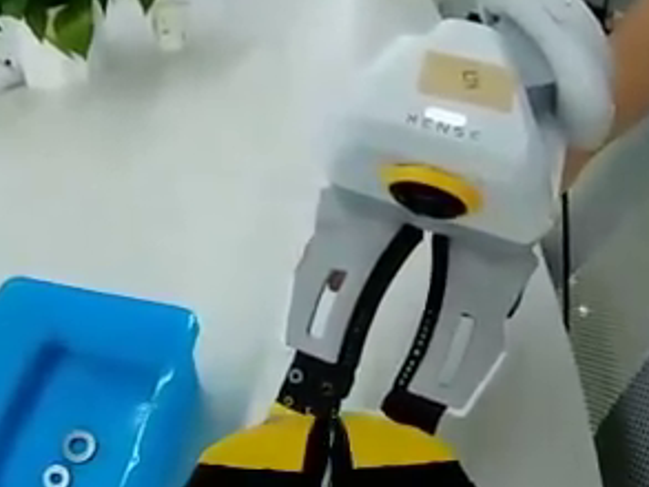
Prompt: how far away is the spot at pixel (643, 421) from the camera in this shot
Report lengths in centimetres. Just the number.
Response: 22.7

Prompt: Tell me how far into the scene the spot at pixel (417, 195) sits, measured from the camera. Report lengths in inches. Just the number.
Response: 5.0

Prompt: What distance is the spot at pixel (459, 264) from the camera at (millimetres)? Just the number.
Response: 168

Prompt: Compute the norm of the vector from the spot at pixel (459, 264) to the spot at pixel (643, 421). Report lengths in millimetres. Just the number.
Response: 192

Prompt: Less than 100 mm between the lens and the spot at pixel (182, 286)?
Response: No.

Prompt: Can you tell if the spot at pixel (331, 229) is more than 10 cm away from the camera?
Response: Yes.

